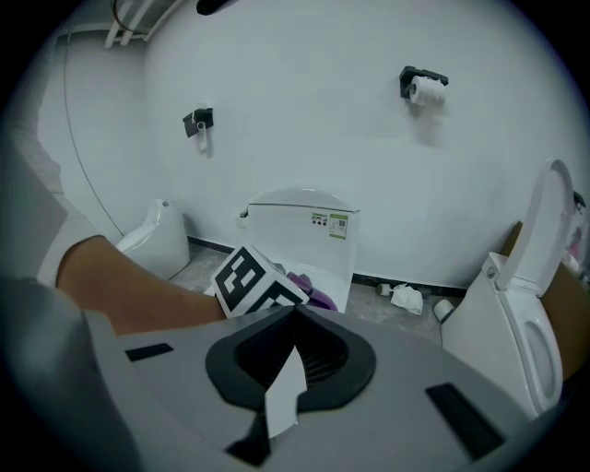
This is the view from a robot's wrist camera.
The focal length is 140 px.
**Question:** Can you measure the spot at pixel 331,137 to the spot at pixel 389,301? [cm] Tell me briefly.
**Answer:** They're about 92.9 cm apart.

**Question:** Can you measure the spot at pixel 344,288 to the spot at pixel 296,132? [cm] Tell me briefly.
**Answer:** They're about 64.6 cm apart.

**Question:** Can you measure the spot at pixel 306,159 to the spot at pixel 257,193? [cm] Tell me briefly.
**Answer:** They're about 33.7 cm apart.

**Question:** Does the camera see the spot at pixel 257,193 at a greater distance than the spot at pixel 337,221? Reply YES or NO.
**Answer:** YES

**Question:** How far does the spot at pixel 296,132 lie from the point of view of this shot? [cm] Tell me briefly.
**Answer:** About 52.4 cm from the camera.

